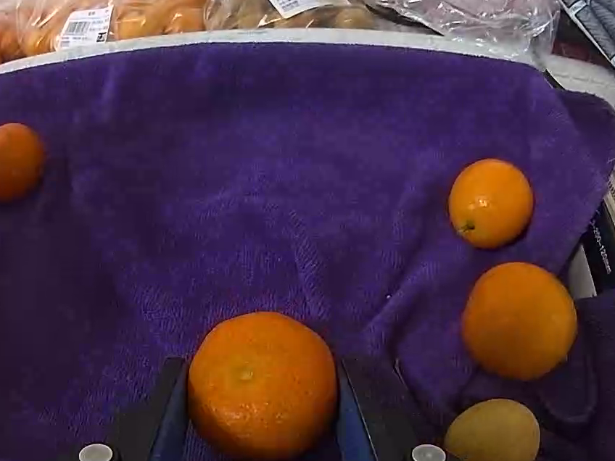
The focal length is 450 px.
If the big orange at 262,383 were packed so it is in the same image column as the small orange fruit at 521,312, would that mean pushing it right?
yes

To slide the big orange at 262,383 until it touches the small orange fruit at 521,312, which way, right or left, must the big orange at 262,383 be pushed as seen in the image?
right

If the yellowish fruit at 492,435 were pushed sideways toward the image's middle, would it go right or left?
left

